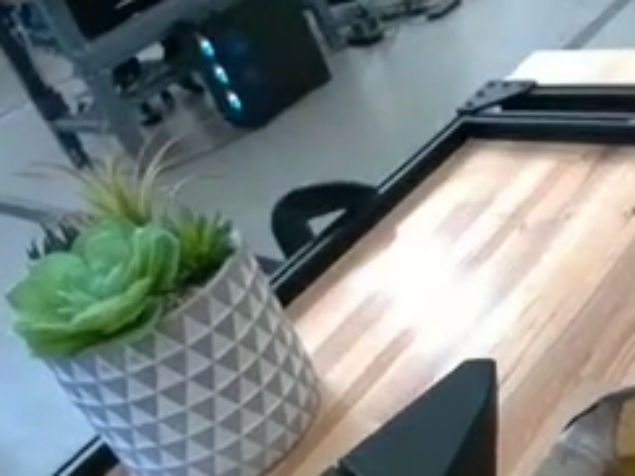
Input: From this vantage point, how far off is the spot at pixel (197, 357)? Measure in centimeters. Roughly is fine.
Output: 51 centimetres
Input: Compared with the spot at pixel (348, 160), is the spot at pixel (275, 349) closer to the camera?
Output: yes
Input: Is the spot at pixel (466, 171) out past 50 centimetres from the camera?
Output: yes
Input: What's the z-distance of the spot at pixel (568, 210) from the camera? Measure in centimeters. Roughly is fine.
Output: 65 centimetres
Input: In terms of distance to the camera, which is greater: the spot at pixel (309, 469) or the spot at pixel (343, 296)?
Output: the spot at pixel (343, 296)
Input: Measure the straight-line distance from the spot at pixel (466, 171) to the spot at pixel (343, 296). Measure in centimeters. Roughly is fine.
Output: 18 centimetres
